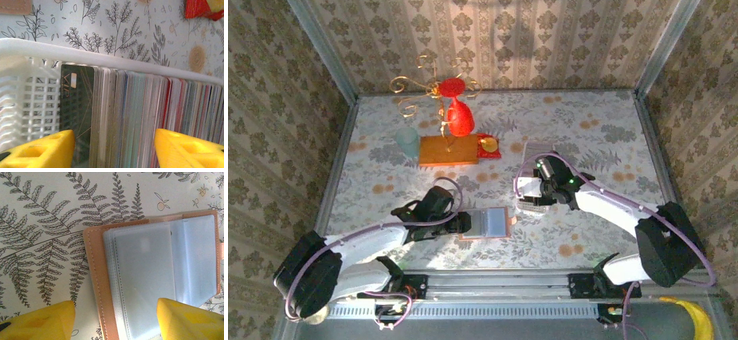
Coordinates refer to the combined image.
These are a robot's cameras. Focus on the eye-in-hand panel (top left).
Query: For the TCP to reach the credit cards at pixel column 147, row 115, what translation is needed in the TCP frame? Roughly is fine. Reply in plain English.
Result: Estimate: 3 cm to the right, 0 cm up and 2 cm forward.
